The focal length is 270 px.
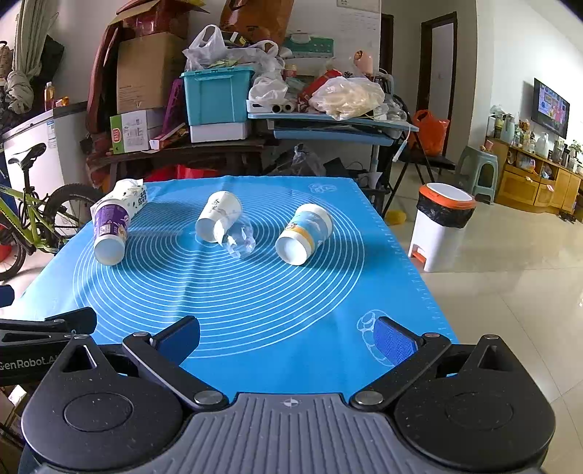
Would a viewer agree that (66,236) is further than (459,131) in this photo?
No

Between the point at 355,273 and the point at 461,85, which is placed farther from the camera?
the point at 461,85

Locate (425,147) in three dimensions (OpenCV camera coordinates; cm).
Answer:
(76.7, -62.3, 134.5)

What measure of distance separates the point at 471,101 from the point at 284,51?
6.174ft

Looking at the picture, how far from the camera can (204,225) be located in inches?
16.25

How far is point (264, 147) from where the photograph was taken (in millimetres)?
1088

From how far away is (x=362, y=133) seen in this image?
42.73 inches

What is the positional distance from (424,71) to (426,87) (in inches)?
9.01

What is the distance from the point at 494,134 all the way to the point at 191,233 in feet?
9.319

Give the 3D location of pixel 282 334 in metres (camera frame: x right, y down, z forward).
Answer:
(-0.010, 0.083, 0.282)

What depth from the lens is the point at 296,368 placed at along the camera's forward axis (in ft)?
0.806

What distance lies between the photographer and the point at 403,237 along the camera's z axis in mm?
1385

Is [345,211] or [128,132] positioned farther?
[128,132]

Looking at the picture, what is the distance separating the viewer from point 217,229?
387 mm

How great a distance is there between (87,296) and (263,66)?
1.147 meters

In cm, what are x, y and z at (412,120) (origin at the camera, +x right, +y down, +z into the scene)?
(69.3, -78.2, 132.1)

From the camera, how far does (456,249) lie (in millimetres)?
1081

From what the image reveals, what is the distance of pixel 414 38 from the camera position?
234.6cm

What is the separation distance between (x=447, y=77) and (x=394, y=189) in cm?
204.0

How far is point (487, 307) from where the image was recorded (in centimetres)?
95.9

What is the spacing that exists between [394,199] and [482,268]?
72.8 centimetres

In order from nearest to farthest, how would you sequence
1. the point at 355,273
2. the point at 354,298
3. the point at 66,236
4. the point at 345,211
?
1. the point at 354,298
2. the point at 355,273
3. the point at 345,211
4. the point at 66,236

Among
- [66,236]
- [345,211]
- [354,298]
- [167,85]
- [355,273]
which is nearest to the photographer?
[354,298]
